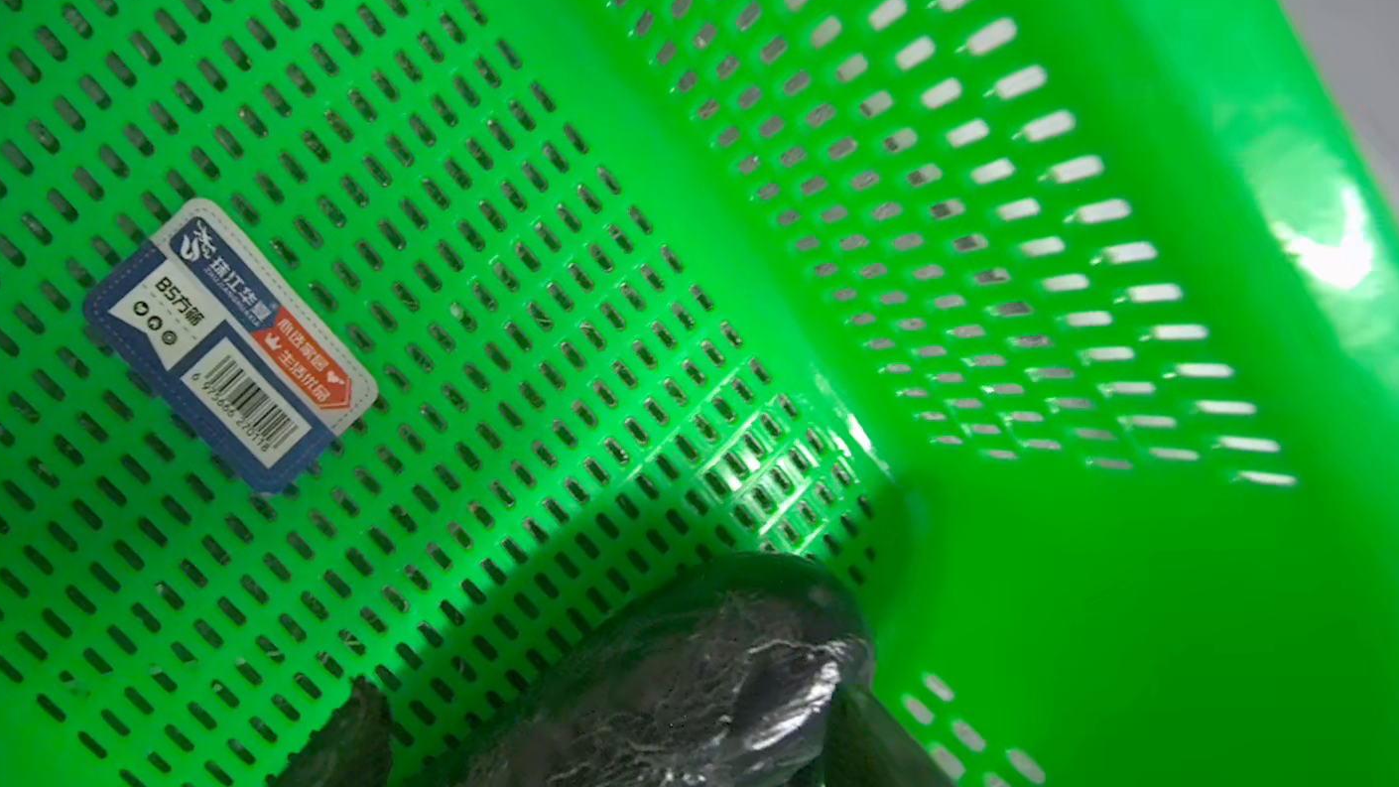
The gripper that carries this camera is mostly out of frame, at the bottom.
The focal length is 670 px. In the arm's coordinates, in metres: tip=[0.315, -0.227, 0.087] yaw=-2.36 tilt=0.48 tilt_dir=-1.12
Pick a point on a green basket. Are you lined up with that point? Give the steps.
Green basket: pixel (784, 144)
Going straight down, the gripper lands at: (559, 570)
Offset right in the image ≈ 0.043 m
Offset up in the image ≈ 0.091 m
Image right, in the arm's axes = (cos(yaw), sin(yaw)) = (cos(-2.36), sin(-2.36)) = (-0.710, -0.704)
Image up, in the arm's axes = (-sin(yaw), cos(yaw)) = (0.704, -0.710)
Move = offset right × image right + offset up × image up = 0.043 × (-0.710, -0.704) + 0.091 × (0.704, -0.710) = (0.034, -0.095) m
Goal = tip + move = (0.315, -0.227) + (0.034, -0.095) = (0.349, -0.322) m
Distance to move = √(0.034² + (-0.095)²) = 0.101 m
Lined up (within 0.02 m)? 0.101 ≥ 0.02, so no
